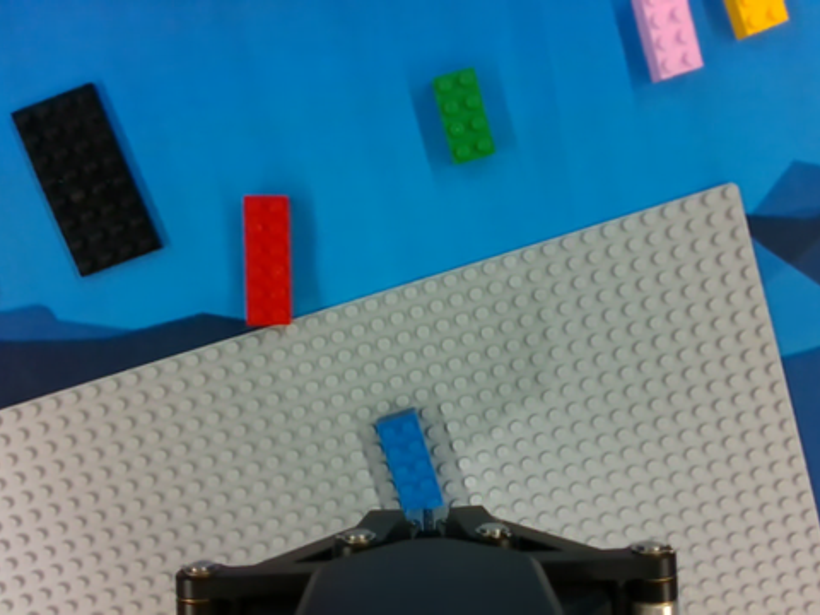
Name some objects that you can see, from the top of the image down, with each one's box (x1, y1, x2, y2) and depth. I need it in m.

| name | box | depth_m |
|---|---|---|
| green lego brick | [434, 68, 495, 164] | 0.284 |
| black lego brick | [12, 84, 161, 277] | 0.286 |
| red lego brick | [243, 196, 292, 326] | 0.283 |

